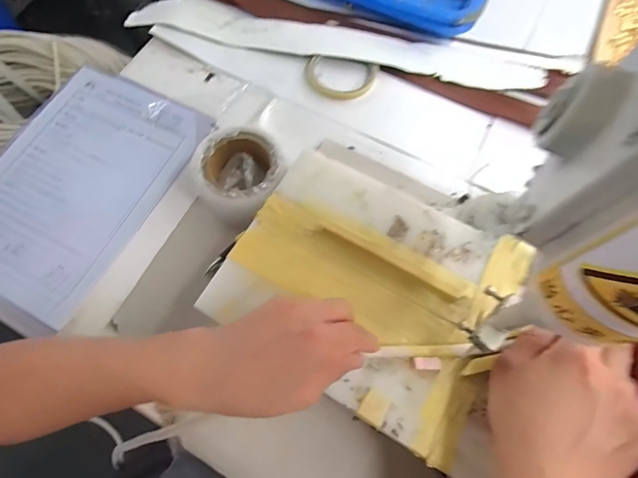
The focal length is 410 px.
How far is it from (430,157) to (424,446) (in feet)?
1.016

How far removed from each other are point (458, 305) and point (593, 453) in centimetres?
12.8

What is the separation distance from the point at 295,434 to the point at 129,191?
315mm

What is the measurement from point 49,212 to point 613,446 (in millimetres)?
536

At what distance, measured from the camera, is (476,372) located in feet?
1.137

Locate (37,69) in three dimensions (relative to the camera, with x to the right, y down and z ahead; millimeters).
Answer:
(-579, -348, 757)

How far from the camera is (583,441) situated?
0.286 meters

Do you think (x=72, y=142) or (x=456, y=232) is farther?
(x=72, y=142)

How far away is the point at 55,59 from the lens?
2.376 feet

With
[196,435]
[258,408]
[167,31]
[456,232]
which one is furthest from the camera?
[167,31]

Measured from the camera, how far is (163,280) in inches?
16.49

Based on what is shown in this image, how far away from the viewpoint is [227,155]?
0.447m

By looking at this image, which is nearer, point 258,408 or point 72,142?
point 258,408

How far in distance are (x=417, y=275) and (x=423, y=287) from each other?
1.2 cm

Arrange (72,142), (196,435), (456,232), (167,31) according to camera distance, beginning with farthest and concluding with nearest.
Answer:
(167,31), (72,142), (456,232), (196,435)

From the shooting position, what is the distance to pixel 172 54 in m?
0.527

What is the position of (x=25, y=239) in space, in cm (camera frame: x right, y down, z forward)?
(-32.8, 0.1, 41.8)

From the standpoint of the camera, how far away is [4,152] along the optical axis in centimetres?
43.5

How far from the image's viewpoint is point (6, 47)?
0.708m

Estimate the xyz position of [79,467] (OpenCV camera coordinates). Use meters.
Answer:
(-0.436, 0.416, 0.712)

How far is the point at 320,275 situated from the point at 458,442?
166mm

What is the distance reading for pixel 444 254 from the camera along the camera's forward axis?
394mm
